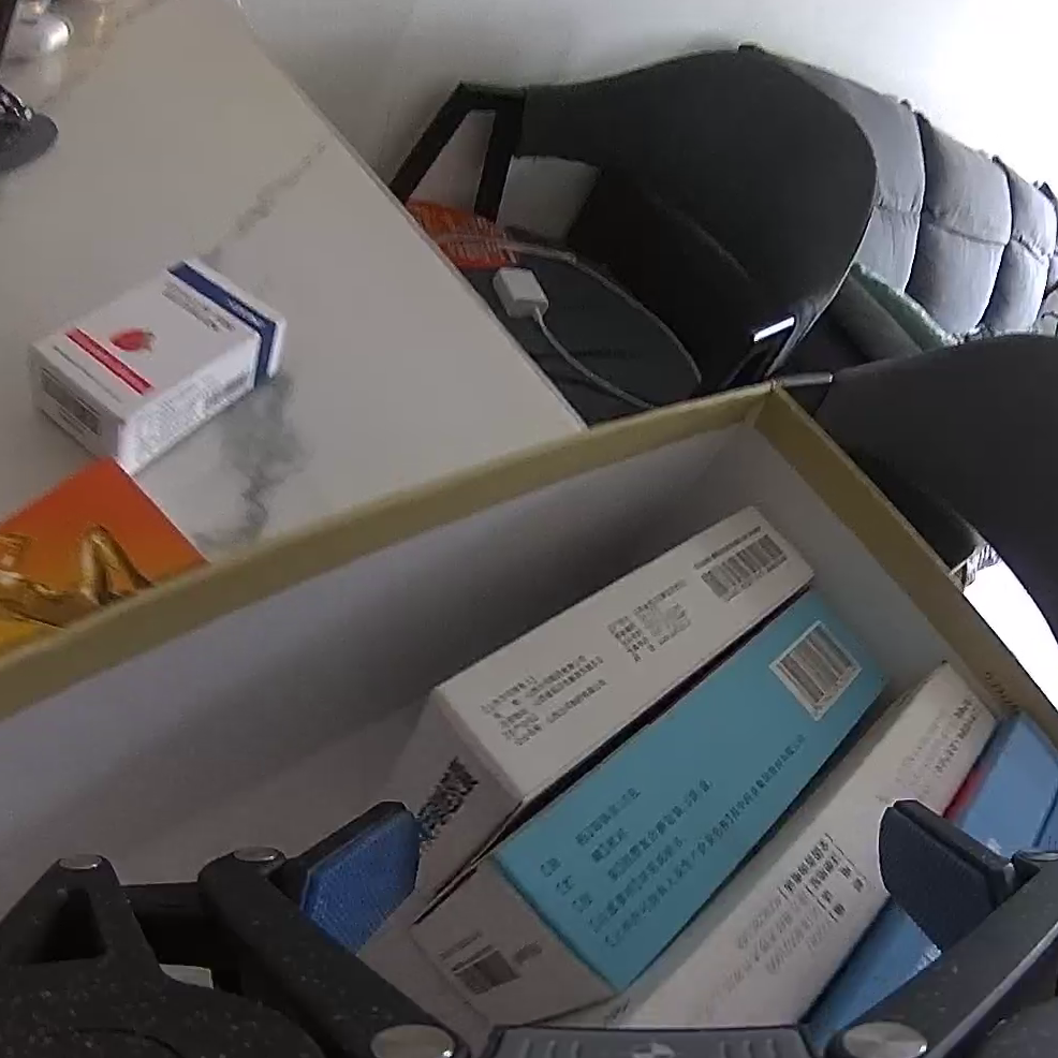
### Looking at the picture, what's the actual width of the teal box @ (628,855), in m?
About 0.037 m.

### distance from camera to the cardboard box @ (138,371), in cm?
About 22.0 cm.

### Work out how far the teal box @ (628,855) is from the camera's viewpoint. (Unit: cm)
About 16.3 cm.

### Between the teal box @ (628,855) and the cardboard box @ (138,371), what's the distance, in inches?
About 8.6 in.

